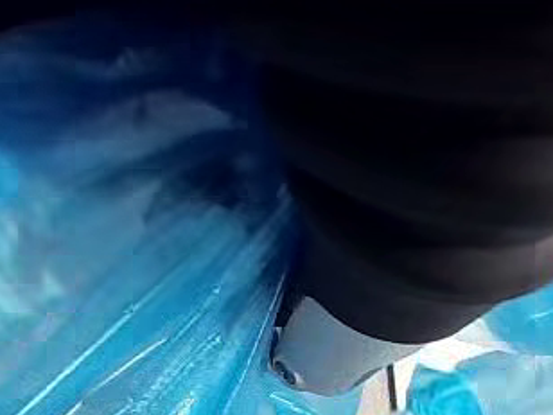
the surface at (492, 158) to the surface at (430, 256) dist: 1.6 cm
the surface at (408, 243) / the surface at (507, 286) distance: 1.5 cm
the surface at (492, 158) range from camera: 5.3 cm
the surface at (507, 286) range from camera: 7.2 cm
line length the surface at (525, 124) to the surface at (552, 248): 2.5 cm
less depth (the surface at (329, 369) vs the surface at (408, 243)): the surface at (408, 243)
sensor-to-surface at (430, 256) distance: 6.6 cm
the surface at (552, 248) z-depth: 6.9 cm
